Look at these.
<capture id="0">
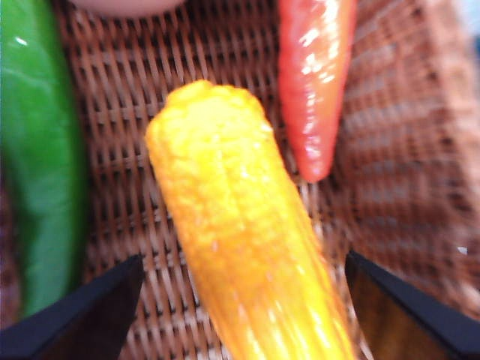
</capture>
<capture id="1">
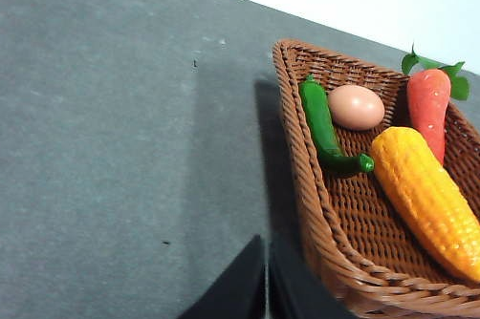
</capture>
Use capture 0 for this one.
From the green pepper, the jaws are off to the right as seen in the photo.
